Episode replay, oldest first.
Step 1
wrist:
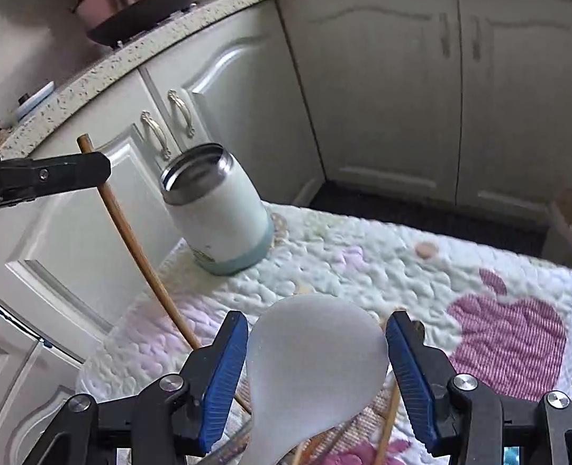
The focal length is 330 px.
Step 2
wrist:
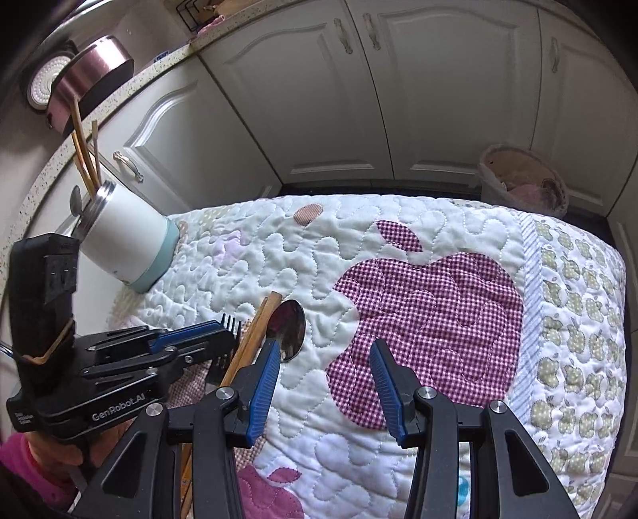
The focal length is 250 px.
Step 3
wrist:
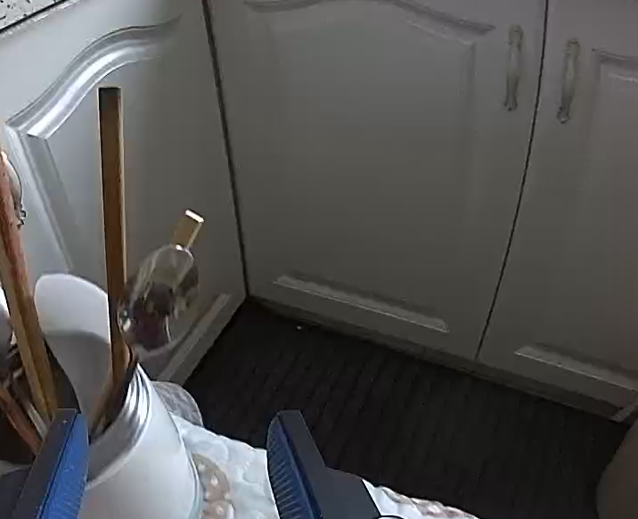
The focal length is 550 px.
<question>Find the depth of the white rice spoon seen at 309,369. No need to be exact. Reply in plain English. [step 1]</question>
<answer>11 cm, roughly.</answer>
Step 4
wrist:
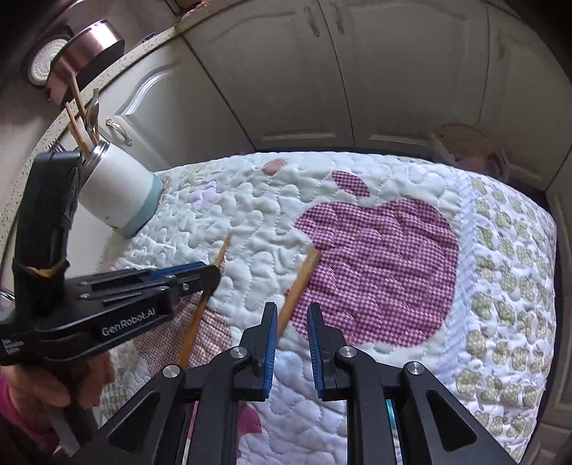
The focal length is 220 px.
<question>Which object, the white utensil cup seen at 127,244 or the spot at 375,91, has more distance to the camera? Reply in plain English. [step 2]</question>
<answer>The spot at 375,91 is the farther one.</answer>
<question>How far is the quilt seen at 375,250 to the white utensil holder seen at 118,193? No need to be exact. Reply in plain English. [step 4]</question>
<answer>Estimated: 29 cm.</answer>
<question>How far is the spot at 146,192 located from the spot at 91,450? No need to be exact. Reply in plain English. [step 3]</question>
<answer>The distance is about 53 cm.</answer>
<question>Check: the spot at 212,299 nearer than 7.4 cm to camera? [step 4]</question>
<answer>no</answer>
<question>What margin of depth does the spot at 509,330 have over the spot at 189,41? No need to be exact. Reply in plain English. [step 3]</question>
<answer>Roughly 19 cm farther from the camera.</answer>
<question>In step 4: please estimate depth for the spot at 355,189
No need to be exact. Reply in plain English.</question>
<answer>I'd say 16 cm.</answer>
